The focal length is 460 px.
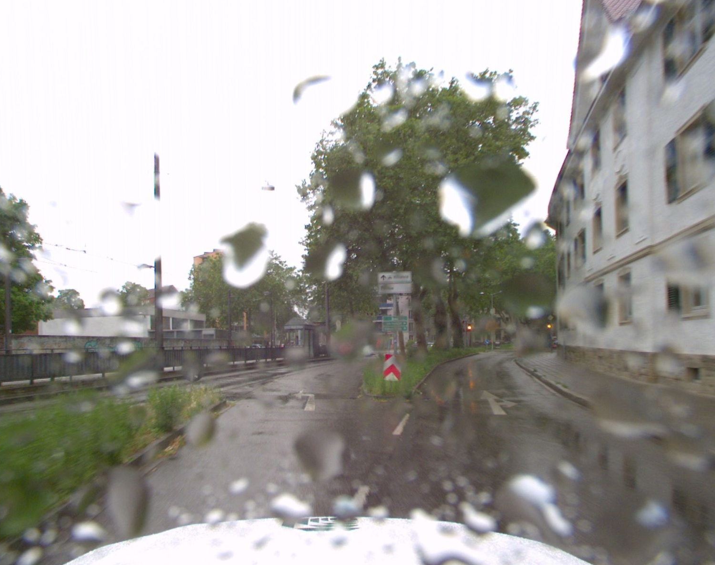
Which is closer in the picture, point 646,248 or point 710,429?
point 710,429

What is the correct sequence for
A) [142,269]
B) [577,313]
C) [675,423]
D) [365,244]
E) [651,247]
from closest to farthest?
[675,423] → [651,247] → [142,269] → [365,244] → [577,313]

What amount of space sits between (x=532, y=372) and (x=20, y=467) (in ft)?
63.9

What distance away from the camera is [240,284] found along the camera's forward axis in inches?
2459

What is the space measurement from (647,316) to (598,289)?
5556 millimetres

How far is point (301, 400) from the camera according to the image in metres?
13.0

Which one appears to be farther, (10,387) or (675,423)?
(10,387)

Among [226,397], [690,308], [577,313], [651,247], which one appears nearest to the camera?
[226,397]

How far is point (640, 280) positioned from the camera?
1507 centimetres

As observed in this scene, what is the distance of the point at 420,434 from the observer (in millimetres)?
13027

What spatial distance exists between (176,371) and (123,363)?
325cm

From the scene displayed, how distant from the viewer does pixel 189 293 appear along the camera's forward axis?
239 feet

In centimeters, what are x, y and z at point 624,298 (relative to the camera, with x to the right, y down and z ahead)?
(897, 66, 1677)

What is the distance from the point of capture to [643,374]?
14546 millimetres

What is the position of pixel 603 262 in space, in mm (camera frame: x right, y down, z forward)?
(9296, -650, 18971)

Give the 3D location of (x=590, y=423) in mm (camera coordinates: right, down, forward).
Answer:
(4189, 2572, 8601)

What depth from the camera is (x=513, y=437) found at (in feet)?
24.1

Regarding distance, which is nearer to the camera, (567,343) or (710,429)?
(710,429)

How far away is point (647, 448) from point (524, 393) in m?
7.25

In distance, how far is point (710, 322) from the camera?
11.2m

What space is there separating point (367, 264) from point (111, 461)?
15.1m

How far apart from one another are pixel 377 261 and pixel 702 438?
17395 millimetres

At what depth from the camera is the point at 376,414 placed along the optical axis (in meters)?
13.3
